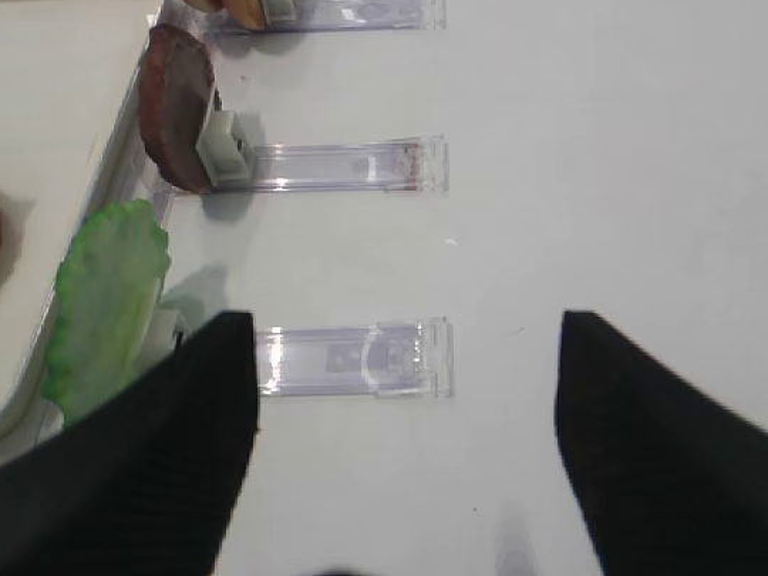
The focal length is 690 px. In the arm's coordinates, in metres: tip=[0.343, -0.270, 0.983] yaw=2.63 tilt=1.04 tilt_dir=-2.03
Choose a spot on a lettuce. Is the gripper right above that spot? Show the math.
Lettuce: at (113, 306)
Where the gripper would land: (439, 568)
Error right in the picture ≈ -0.116 m
Error up in the picture ≈ 0.075 m
Picture right, in the arm's axes = (cos(yaw), sin(yaw)) = (cos(2.63), sin(2.63)) = (-0.872, 0.490)
Picture up, in the arm's axes = (-sin(yaw), cos(yaw)) = (-0.490, -0.872)
Move = error right * picture right + error up * picture up = -0.116 * (-0.872, 0.490) + 0.075 * (-0.490, -0.872) = (0.064, -0.122) m
New position = tip + move = (0.343, -0.270) + (0.064, -0.122) = (0.407, -0.392) m
Length of the move = sqrt(0.064^2 + (-0.122)^2) = 0.138 m
Lined up (within 0.02 m)? 0.138 >= 0.02, so no
